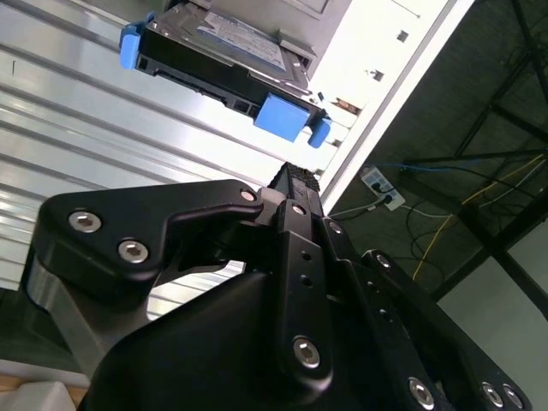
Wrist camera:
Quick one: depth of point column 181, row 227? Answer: 9.1cm
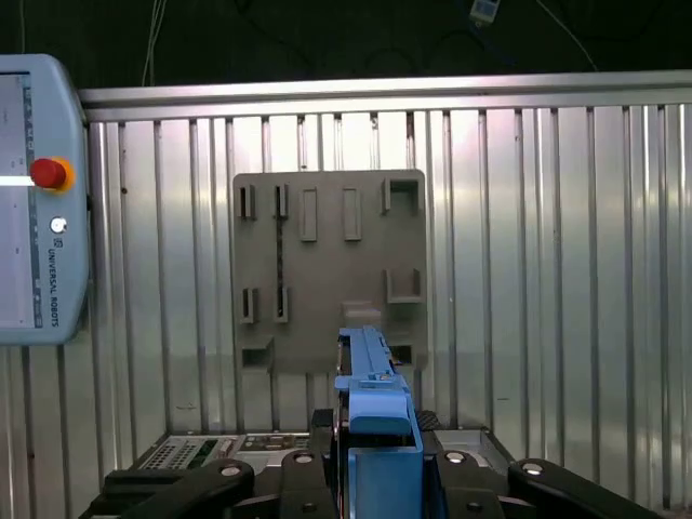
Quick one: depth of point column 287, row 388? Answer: 47.5cm
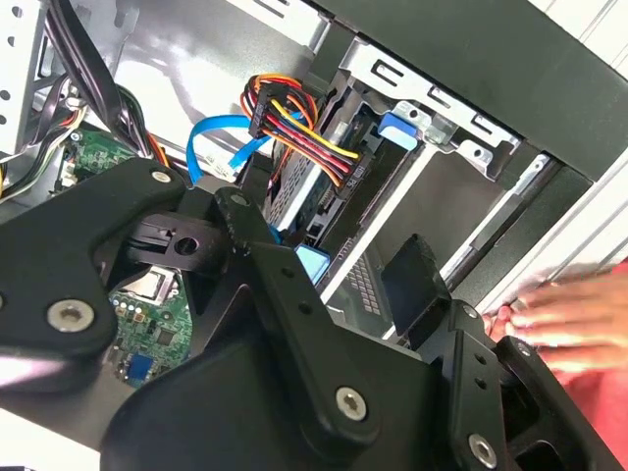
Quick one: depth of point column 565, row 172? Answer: 16.3cm
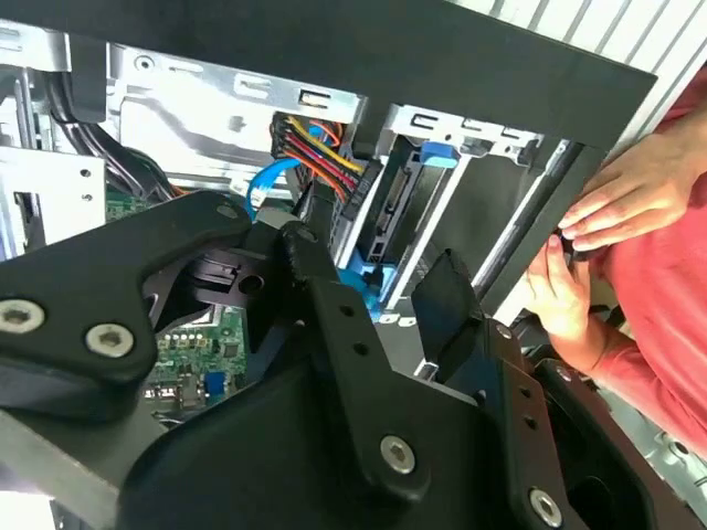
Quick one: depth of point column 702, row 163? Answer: 46.4cm
